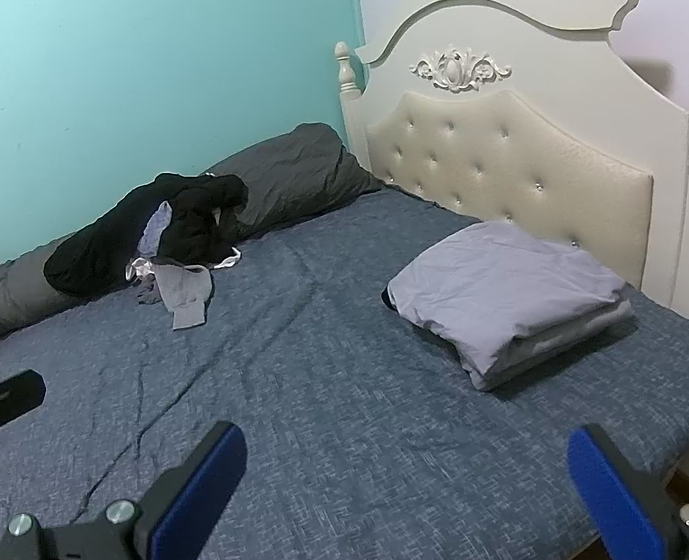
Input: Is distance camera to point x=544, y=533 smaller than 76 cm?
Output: Yes.
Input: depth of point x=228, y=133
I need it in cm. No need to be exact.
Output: 134 cm.
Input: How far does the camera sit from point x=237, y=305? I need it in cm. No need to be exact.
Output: 89 cm.
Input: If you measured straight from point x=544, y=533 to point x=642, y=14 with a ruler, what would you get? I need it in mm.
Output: 804 mm.
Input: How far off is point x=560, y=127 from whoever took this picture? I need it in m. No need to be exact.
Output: 0.64 m.
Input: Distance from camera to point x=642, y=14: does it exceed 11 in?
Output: Yes.
